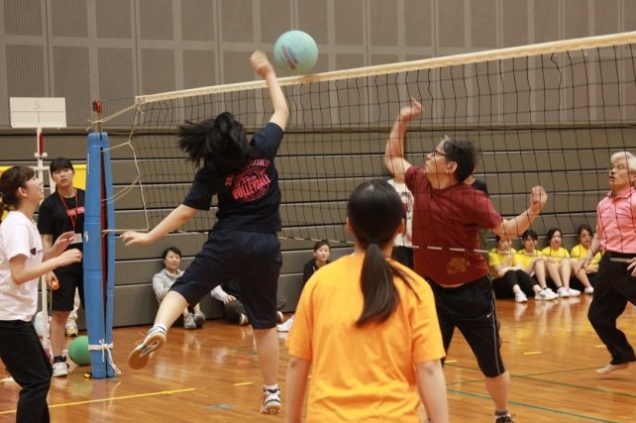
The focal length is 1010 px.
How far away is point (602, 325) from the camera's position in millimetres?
7461

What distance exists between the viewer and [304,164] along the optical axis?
1281 centimetres

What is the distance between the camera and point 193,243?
12.4m

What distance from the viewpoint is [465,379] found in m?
7.57

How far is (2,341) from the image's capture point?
5.01 metres

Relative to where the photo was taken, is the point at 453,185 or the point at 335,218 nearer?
the point at 453,185

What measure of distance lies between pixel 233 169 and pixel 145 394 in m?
2.63

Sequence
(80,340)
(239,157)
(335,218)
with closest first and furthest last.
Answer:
1. (239,157)
2. (80,340)
3. (335,218)

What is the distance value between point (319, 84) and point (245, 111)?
1.33 metres

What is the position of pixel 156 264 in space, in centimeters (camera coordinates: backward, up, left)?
(-1208, -64, 193)

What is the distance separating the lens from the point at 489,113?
14.2 m

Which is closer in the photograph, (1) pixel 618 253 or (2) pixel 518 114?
(1) pixel 618 253

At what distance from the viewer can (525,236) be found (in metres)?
13.6

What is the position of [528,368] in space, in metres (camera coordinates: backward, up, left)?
(-8.08, -1.26, -1.69)

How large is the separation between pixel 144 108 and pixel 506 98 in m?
5.23

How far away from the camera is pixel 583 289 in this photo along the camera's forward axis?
1418 cm

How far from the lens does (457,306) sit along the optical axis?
5.36m

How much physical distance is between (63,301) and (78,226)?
63 centimetres

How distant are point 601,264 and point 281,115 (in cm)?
311

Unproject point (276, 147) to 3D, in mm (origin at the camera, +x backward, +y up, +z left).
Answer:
(-5401, 345, 220)

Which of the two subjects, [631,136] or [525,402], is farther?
[631,136]

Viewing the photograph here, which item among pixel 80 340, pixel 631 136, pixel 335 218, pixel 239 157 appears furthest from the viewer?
pixel 631 136

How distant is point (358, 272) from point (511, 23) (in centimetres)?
1214
